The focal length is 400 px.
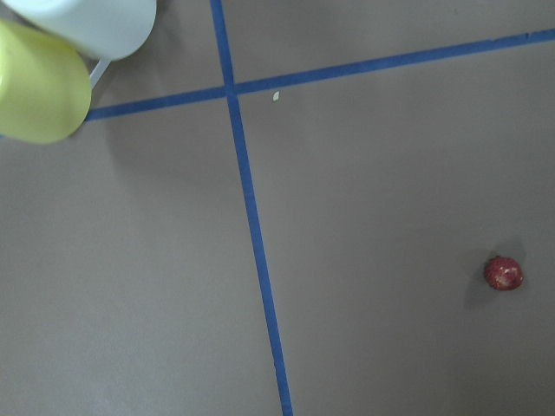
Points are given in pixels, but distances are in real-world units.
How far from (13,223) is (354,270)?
0.321 m

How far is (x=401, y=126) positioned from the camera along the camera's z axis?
0.363 meters

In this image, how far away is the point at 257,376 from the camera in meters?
0.392

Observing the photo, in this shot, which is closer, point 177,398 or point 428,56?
point 428,56

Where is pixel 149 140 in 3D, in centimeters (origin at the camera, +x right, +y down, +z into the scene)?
(-11.6, -6.3, 36.6)

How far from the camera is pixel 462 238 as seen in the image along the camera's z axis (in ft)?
1.227

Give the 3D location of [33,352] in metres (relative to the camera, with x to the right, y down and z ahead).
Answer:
(-0.238, 0.138, 0.390)

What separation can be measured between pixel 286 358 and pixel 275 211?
0.469 feet

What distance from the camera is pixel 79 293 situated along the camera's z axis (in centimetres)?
38.3

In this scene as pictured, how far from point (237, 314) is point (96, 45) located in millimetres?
253

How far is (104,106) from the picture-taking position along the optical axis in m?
0.362

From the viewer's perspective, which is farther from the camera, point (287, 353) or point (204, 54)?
point (287, 353)

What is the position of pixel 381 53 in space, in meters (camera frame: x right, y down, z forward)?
(0.091, -0.138, 0.355)

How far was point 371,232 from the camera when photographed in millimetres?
374

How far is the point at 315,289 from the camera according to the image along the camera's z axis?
38.1 centimetres

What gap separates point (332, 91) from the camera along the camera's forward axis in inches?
14.16

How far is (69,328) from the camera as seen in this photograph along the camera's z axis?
1.271 feet

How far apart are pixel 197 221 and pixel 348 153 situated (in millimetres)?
152

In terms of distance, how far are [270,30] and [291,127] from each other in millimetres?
86

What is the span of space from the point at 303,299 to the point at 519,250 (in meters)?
0.206
